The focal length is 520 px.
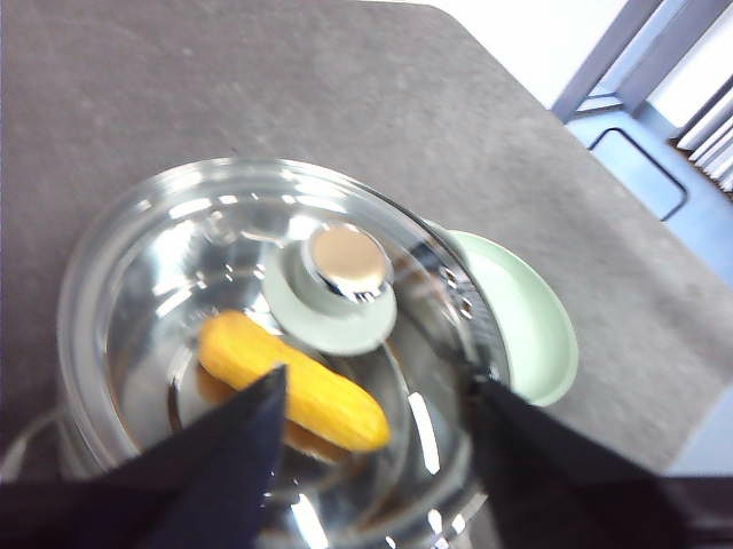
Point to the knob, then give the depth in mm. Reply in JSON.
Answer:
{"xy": [348, 261], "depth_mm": 244}

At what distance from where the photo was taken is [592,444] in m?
0.090

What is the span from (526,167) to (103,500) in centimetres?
77.3

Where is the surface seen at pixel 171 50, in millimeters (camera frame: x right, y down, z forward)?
(-238, -263, 612)

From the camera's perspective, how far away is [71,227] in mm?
422

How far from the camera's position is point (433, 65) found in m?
0.856

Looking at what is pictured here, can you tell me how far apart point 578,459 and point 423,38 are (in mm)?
933

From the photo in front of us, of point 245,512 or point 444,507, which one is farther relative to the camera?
point 444,507

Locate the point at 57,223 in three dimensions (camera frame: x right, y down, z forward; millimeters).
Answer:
(-254, -42, 419)

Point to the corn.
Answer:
[293, 382]

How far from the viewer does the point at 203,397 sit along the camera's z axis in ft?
1.092

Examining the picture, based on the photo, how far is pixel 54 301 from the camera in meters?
0.380

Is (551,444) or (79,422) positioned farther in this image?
(79,422)

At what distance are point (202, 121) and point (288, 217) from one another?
271mm

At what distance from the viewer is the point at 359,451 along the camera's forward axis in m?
0.325

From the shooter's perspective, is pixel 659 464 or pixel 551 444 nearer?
pixel 551 444

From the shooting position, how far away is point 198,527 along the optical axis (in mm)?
83

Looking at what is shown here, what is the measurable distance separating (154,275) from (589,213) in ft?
2.079

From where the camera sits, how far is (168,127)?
0.533m
